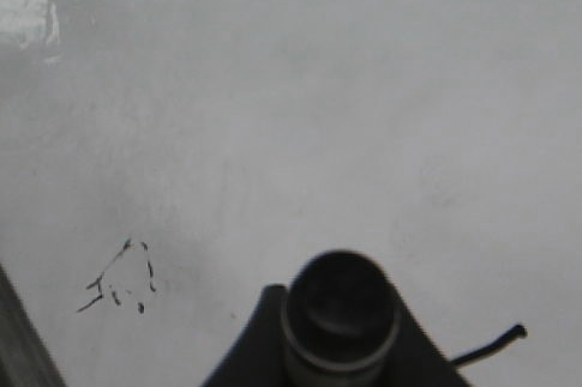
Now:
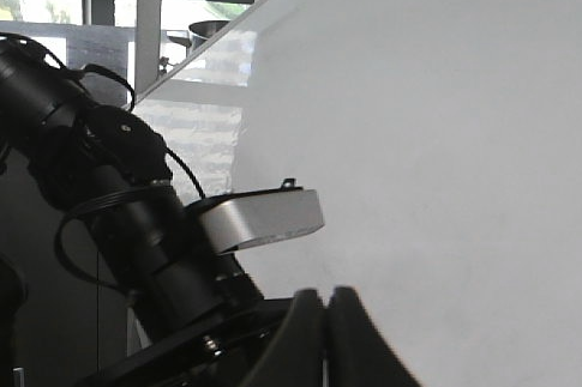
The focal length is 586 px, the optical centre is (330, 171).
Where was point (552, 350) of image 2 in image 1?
[445, 50]
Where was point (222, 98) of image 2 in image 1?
out of view
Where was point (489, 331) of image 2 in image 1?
[346, 45]
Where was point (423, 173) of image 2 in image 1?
out of view
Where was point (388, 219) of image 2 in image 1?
out of view
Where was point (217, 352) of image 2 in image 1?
moved
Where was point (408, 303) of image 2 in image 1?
[220, 33]
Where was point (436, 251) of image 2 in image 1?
out of view
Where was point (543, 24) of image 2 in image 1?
out of view
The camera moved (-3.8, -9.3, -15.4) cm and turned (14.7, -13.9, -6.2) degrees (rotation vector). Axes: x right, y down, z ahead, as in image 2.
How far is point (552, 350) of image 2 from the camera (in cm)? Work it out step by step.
Match in image 1: (445, 50)
Lens distortion: small
With the camera's turn undone = (445, 50) rotated by (-14.7, 13.9, 6.2) degrees = (605, 221)
Shift in y = 221 - 350 = -129 px
Pixels from centre = 221 - 171 = 50 px
Depth = (focal length * move down - pixels from centre * move ahead) / shift = (586 * (-9.3) - 50 * (-15.4)) / (-129) = (-5449.8 - (-770)) / (-129) = -4679.8 / (-129) = 36.3 cm
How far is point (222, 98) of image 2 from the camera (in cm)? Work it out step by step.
Match in image 1: out of view, so can't triangulate
Depth ≈ 80.7 cm
